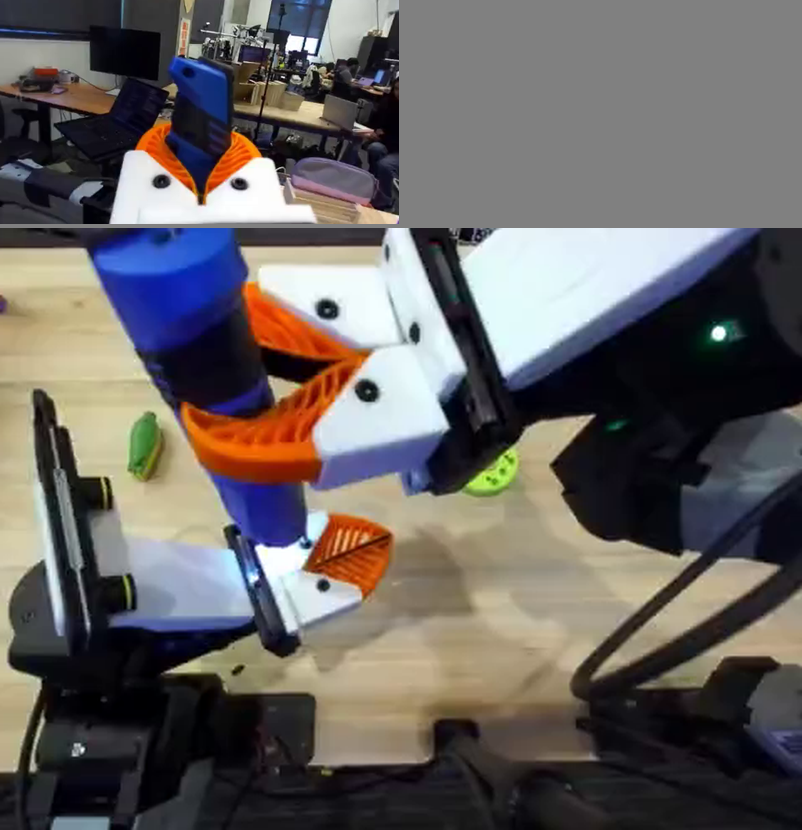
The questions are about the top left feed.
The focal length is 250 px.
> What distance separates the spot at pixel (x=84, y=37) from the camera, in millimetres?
2050 millimetres
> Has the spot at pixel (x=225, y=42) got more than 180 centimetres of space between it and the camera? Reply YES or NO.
YES
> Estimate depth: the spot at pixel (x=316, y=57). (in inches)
228.5 inches
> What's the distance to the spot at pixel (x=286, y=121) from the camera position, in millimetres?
1974 millimetres
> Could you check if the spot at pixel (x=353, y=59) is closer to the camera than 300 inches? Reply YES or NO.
YES
